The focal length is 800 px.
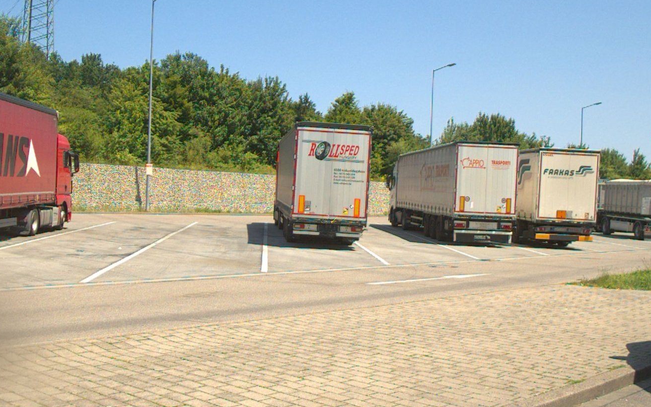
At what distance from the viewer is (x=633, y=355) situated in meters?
8.36

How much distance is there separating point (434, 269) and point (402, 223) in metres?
23.4

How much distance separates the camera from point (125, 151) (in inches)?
1965

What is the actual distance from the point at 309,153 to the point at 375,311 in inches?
638

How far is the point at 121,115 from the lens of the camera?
51.1 m

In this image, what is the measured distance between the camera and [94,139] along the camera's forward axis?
47870mm

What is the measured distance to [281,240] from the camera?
29.6m

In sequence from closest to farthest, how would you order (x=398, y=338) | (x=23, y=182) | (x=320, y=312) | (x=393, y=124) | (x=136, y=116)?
1. (x=398, y=338)
2. (x=320, y=312)
3. (x=23, y=182)
4. (x=136, y=116)
5. (x=393, y=124)

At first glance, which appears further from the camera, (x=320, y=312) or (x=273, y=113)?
(x=273, y=113)

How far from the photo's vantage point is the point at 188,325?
384 inches

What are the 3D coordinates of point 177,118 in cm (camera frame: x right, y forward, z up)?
(-1034, 5564, 566)

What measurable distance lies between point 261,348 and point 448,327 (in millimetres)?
2715

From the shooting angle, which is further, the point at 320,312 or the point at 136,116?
the point at 136,116

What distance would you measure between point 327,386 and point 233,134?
51.7m

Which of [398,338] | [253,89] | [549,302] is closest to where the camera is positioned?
[398,338]

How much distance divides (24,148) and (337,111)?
1672 inches

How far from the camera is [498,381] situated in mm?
6810

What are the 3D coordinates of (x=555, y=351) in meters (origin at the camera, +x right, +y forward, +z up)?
(2.35, 8.33, -1.45)

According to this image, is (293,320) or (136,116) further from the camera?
(136,116)

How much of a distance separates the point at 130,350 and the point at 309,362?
1.69 meters

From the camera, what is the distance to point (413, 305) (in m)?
11.5

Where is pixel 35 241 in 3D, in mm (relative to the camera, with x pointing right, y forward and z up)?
(-8664, 23530, -1102)

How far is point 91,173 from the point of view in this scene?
4536cm
